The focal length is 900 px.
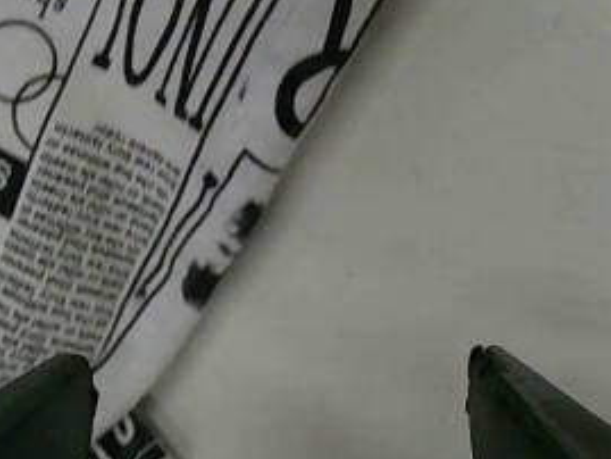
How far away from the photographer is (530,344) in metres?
0.209

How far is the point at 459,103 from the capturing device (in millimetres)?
210

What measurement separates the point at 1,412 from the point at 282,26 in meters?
0.115

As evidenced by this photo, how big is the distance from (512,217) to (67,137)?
0.353ft

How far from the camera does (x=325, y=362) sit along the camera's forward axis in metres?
0.232

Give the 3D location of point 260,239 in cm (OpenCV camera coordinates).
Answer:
(-1.2, 0.3, 23.5)

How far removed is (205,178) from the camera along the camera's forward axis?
0.220 meters

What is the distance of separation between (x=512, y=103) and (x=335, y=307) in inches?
2.64

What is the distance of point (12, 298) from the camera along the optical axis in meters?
0.226

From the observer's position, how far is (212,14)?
0.202m

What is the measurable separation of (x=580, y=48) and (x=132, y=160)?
4.27 inches

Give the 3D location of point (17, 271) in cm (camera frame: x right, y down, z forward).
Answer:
(-7.2, 1.1, 22.5)

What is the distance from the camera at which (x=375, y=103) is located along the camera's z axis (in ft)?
0.720

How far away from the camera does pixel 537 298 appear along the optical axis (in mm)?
207

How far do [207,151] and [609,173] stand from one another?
0.093 meters

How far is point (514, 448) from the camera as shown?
11.5cm

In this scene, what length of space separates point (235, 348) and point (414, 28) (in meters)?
0.096

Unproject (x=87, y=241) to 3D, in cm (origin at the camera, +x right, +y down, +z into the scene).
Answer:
(-5.5, 0.3, 22.6)
